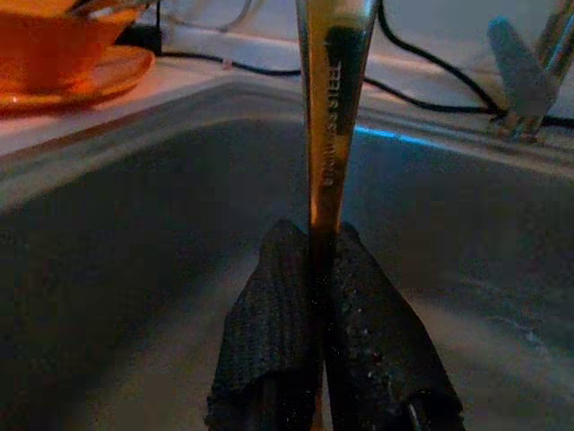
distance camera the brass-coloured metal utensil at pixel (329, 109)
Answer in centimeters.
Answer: Looks like 6.6 centimeters.
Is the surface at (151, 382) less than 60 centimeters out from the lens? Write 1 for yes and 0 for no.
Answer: 1
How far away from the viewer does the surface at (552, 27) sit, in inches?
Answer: Approximately 10.6 inches.
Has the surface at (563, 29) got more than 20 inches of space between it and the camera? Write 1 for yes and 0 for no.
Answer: 0
